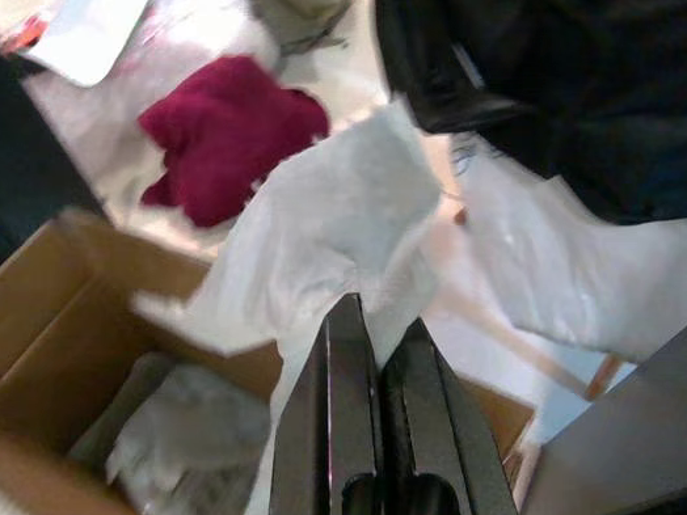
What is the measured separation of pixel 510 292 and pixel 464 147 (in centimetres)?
18.2

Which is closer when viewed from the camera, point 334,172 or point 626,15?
point 334,172

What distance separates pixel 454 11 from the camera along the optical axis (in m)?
0.498

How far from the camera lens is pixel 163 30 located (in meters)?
0.890

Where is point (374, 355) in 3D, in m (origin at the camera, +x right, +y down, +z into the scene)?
(0.005, 0.015, 0.083)

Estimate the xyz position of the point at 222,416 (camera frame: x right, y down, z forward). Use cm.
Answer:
(-13.4, 17.5, 58.7)

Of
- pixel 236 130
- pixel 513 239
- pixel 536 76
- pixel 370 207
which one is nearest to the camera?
pixel 370 207

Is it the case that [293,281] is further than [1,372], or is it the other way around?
[1,372]

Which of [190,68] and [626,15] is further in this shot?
[190,68]

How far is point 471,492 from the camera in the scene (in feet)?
0.221

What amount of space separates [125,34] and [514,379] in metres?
0.834

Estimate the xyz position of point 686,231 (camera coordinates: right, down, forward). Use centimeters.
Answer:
(28.3, -2.2, 44.9)

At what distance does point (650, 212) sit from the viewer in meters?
0.435

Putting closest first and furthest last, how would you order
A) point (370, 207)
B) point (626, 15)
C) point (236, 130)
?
point (370, 207) → point (626, 15) → point (236, 130)

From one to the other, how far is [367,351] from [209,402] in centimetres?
55.6

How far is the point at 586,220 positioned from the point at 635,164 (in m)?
0.107

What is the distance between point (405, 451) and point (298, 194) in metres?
0.078

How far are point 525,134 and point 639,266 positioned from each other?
0.164m

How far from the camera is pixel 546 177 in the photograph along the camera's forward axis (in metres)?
0.470

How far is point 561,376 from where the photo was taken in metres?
0.790

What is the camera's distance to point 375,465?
0.068m

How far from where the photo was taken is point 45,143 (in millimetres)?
745

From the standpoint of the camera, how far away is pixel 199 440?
0.544 metres
